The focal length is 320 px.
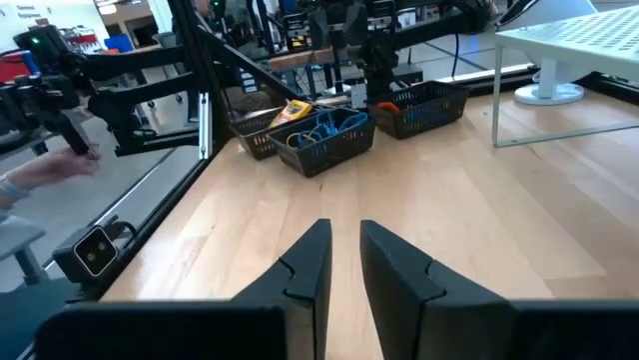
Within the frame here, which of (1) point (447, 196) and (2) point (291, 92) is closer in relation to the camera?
(1) point (447, 196)

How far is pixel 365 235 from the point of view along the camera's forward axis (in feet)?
0.31

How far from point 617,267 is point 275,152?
0.47 metres

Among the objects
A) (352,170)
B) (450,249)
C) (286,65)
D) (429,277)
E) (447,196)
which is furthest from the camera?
(286,65)

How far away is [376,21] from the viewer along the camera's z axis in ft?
1.77

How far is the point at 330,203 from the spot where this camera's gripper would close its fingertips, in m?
0.31

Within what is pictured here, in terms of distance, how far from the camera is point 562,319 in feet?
0.11

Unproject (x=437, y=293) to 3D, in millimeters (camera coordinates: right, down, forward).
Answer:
(22, 21, 60)

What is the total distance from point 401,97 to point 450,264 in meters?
0.41

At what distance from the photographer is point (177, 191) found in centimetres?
53.6

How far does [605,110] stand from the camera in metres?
0.49

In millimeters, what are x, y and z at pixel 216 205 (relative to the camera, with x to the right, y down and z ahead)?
(-149, 40, 473)

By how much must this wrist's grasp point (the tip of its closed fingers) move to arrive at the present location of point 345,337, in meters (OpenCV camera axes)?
(0.011, 0.102, 0.137)

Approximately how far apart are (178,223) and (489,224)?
1.270 ft

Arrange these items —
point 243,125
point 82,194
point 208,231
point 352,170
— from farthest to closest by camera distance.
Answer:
point 82,194, point 243,125, point 352,170, point 208,231

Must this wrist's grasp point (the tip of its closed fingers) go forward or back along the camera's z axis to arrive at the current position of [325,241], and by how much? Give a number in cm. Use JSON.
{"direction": "back", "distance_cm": 2.4}

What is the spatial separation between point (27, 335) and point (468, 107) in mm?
705

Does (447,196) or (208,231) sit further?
(208,231)

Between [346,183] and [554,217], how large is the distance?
0.24 metres

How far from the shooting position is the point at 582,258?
26.6 cm

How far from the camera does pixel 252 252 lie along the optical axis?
35.9 cm

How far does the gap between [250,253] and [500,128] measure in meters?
0.43

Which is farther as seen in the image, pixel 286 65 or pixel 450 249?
pixel 286 65

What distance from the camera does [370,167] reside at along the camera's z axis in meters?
0.48

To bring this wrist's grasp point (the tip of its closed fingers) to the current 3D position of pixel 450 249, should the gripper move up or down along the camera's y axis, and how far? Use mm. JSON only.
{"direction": "down", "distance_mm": 49}

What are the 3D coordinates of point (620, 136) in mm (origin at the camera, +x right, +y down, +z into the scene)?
(393, -54, 418)

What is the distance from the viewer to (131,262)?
38.9cm
